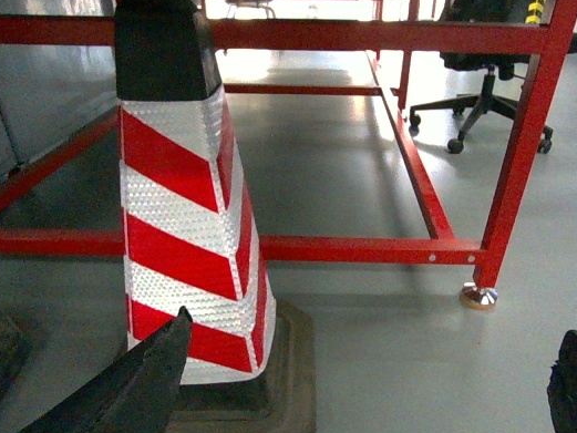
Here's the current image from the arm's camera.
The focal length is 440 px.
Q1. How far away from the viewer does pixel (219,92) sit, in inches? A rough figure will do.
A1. 23

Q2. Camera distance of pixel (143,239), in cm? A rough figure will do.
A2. 60

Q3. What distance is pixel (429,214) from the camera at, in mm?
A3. 1055

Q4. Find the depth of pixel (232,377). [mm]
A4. 686

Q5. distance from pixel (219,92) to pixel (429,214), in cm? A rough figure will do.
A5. 65

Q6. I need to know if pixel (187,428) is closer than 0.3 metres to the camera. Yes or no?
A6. No

